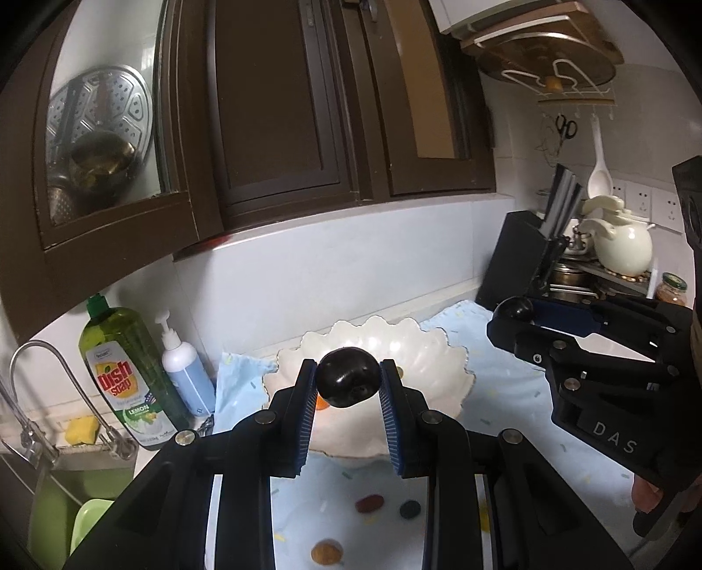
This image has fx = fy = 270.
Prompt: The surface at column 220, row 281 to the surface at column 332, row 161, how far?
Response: 34.8 cm

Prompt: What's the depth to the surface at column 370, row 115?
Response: 44.5 cm

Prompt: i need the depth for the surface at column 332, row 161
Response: 53.0 cm

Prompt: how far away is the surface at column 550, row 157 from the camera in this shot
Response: 48.2 cm

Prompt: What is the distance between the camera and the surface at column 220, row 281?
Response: 38.2 cm

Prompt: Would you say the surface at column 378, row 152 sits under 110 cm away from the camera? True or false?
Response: true

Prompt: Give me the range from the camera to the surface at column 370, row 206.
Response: 48.6 cm

